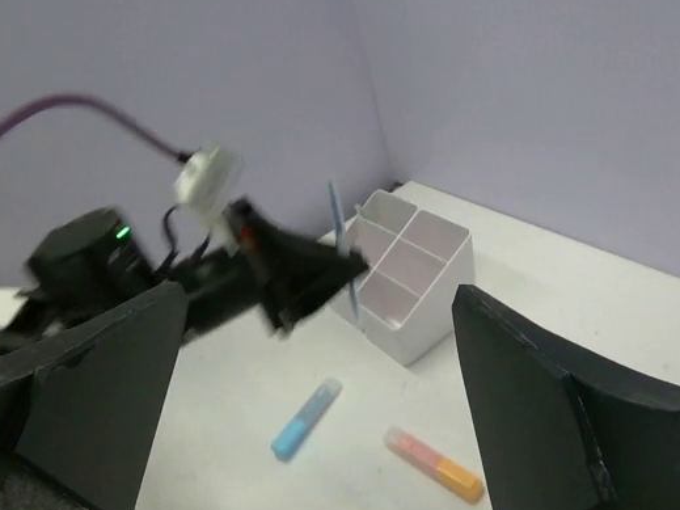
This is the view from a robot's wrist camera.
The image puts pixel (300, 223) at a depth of 993mm.
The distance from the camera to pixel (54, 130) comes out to 681mm.
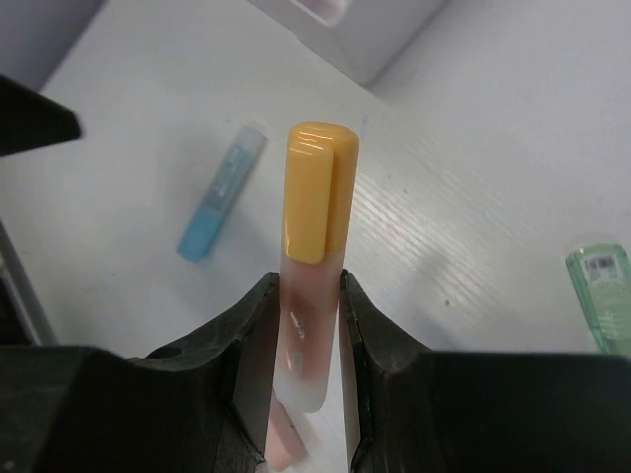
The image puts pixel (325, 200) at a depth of 115mm.
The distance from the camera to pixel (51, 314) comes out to 373mm.
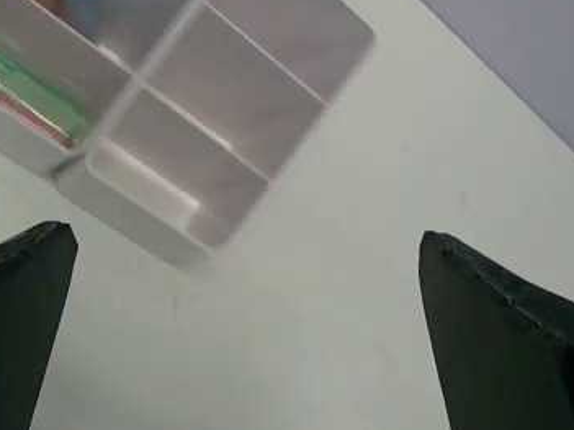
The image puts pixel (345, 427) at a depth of 485mm.
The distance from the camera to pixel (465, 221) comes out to 587mm.
